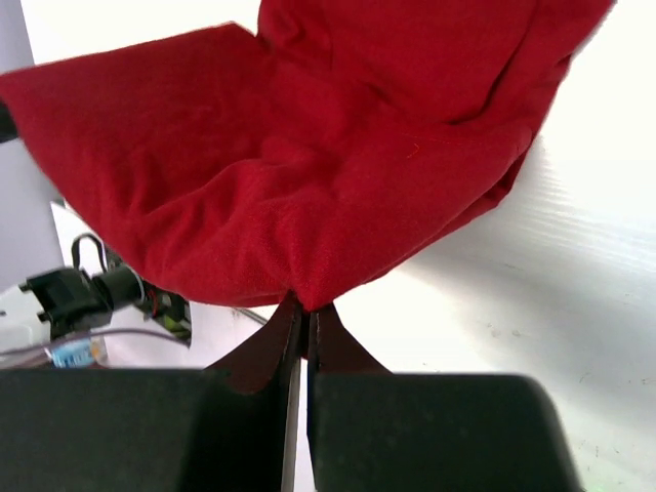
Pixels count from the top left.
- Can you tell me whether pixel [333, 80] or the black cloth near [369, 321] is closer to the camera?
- I can't find the black cloth in this picture.
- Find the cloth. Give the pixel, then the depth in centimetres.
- [308, 154], 23.2 centimeters
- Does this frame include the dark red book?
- nope
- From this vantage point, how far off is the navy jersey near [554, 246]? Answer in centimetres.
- I can't tell, because I don't see any navy jersey.
